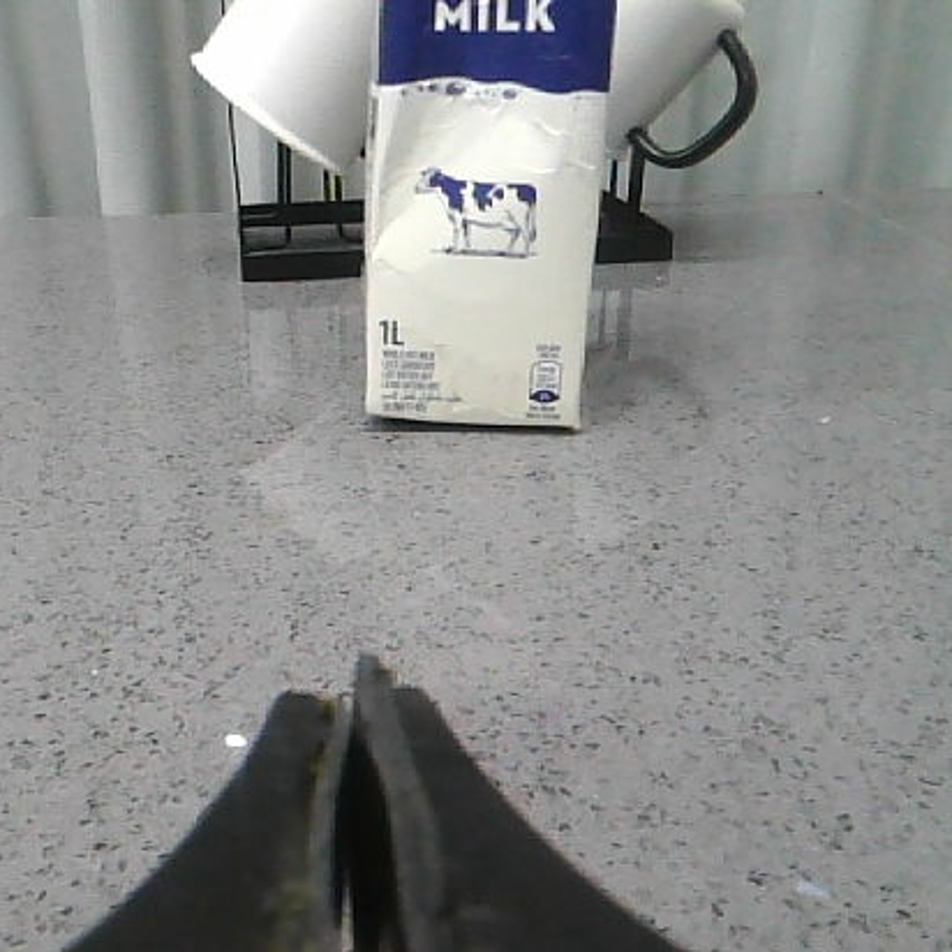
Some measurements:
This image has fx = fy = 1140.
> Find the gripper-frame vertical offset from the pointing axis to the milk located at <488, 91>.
Up by 6.9 centimetres
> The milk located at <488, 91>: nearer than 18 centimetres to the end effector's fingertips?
No
